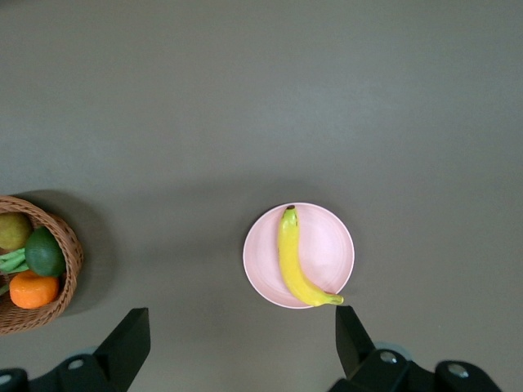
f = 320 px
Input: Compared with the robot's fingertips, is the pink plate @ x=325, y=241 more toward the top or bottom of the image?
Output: Top
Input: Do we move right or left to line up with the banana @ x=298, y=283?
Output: Right
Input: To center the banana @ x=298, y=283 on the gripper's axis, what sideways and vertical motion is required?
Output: Right: 7.7cm / down: 13.9cm
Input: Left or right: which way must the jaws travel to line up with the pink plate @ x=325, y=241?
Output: Right
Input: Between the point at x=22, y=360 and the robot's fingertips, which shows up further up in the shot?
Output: The robot's fingertips
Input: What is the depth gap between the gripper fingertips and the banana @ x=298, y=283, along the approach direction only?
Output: Approx. 38.2cm
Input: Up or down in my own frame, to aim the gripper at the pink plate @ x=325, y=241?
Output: Down
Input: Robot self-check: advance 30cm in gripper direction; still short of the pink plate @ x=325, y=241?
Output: Yes
